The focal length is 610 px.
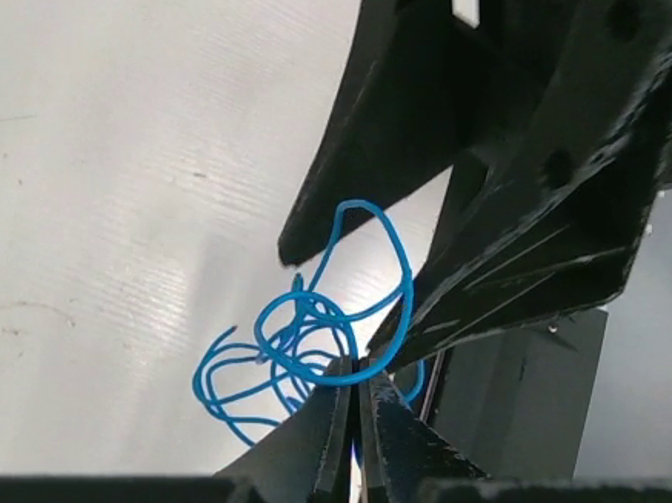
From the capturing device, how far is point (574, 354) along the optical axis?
461 millimetres

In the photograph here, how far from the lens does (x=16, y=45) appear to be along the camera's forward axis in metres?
0.368

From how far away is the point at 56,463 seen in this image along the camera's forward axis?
338mm

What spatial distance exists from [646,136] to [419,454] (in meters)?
0.095

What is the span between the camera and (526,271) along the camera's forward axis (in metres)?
0.165

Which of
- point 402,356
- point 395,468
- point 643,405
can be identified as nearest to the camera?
point 395,468

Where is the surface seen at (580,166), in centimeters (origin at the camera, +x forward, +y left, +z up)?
(13.0, -5.3, 1.8)

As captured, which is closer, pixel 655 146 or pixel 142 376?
pixel 655 146

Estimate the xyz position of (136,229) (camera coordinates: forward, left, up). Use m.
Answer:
(0.374, 0.121, 0.012)

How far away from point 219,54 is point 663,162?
330 mm

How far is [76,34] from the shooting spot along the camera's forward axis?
0.380 metres

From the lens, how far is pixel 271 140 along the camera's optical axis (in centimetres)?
41.2

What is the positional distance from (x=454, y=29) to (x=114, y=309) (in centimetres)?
26.4

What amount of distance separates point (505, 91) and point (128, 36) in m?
0.286

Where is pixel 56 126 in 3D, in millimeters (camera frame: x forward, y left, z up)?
(368, 165, 73)

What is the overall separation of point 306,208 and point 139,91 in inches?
9.35

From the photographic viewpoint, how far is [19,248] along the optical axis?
0.351m

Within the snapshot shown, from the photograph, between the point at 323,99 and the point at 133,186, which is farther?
the point at 323,99

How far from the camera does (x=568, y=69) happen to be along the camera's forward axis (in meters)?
0.127

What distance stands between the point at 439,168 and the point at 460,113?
0.071ft

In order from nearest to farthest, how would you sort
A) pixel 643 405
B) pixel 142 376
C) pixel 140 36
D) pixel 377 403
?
pixel 377 403, pixel 142 376, pixel 140 36, pixel 643 405

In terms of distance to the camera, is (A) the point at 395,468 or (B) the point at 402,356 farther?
(B) the point at 402,356

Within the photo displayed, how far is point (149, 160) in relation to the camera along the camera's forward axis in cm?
38.3
